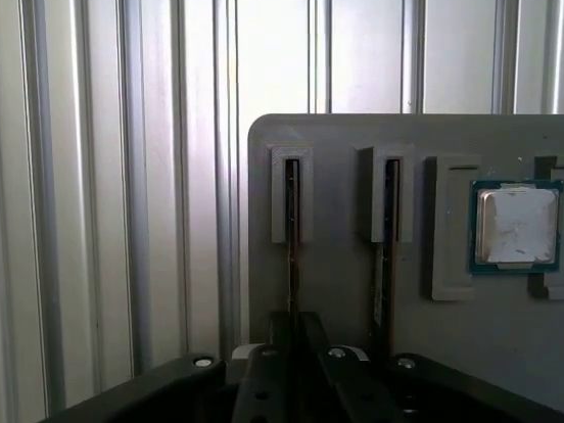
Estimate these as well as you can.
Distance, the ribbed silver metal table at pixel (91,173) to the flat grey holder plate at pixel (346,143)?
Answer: 10.7 cm
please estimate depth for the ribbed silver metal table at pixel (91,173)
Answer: 16.8 cm
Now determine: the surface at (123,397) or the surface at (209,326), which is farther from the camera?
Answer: the surface at (209,326)
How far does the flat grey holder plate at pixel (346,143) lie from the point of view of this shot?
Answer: 16.2 cm
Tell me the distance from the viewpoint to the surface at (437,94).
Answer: 17.2 cm
